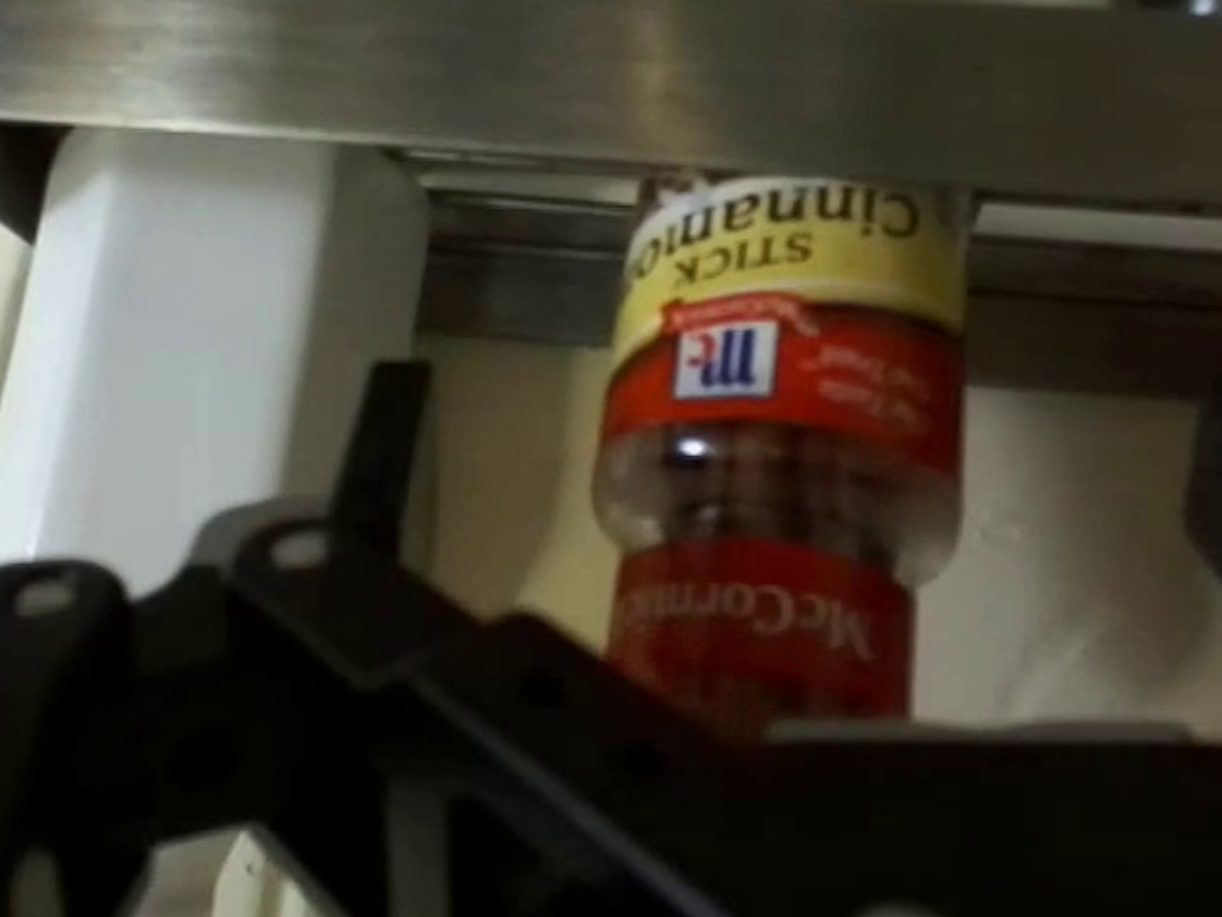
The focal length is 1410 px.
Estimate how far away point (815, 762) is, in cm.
9.0
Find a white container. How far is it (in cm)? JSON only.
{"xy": [168, 358], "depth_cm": 19.2}
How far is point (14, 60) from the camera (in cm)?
18.7
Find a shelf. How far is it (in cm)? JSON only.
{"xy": [611, 79], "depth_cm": 17.7}
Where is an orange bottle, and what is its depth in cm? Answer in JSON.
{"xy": [784, 416], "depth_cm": 15.8}
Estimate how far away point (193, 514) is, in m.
0.185
